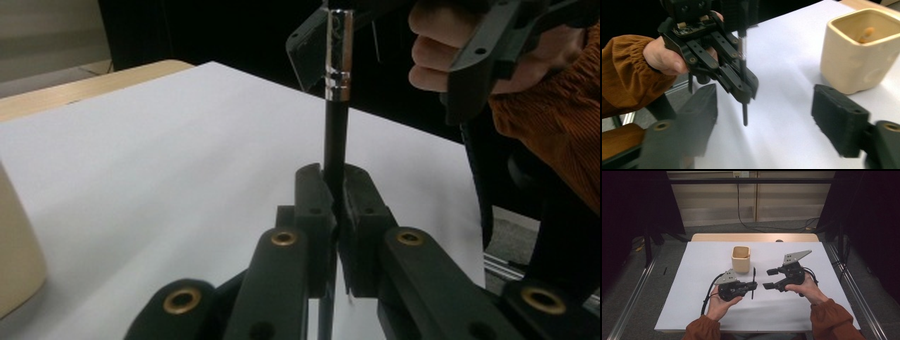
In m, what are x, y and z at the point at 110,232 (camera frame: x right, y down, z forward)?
(-0.147, 0.048, 0.236)

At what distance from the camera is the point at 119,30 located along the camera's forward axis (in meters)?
1.178

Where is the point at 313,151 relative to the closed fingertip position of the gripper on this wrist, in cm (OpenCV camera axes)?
(0.6, -3.1, 27.3)

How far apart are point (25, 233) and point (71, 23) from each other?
1.605m

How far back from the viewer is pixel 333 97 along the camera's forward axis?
84 millimetres

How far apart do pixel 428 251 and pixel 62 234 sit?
26.1 cm

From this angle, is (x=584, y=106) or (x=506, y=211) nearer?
(x=584, y=106)

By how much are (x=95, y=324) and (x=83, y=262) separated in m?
0.051

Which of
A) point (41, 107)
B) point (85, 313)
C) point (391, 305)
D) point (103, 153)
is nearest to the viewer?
point (391, 305)

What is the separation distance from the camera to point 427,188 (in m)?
0.363

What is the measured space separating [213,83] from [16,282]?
1.303 feet

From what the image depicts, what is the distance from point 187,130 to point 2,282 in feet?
0.781

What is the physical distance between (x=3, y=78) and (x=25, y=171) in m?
1.349

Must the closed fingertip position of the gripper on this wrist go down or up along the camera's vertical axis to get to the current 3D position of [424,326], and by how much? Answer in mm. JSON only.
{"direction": "down", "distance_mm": 19}

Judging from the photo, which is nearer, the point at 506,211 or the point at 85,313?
the point at 85,313

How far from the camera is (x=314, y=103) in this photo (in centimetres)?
51.0

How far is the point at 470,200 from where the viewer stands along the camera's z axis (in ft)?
1.178

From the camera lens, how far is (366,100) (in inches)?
39.88

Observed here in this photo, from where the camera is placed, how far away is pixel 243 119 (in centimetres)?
42.2

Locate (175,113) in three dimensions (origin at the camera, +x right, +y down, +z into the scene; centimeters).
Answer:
(-16.4, -7.4, 40.3)

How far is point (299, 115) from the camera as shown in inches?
18.20

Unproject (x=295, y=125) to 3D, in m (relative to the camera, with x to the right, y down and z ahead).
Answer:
(-0.008, -0.063, 0.435)

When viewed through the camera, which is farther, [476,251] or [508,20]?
[476,251]

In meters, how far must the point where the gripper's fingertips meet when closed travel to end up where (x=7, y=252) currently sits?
0.172

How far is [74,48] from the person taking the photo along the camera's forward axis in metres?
1.389

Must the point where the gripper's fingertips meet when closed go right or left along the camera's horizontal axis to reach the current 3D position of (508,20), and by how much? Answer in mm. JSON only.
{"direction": "right", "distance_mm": 56}

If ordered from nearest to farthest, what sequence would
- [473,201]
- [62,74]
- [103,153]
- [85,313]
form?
[85,313], [103,153], [473,201], [62,74]
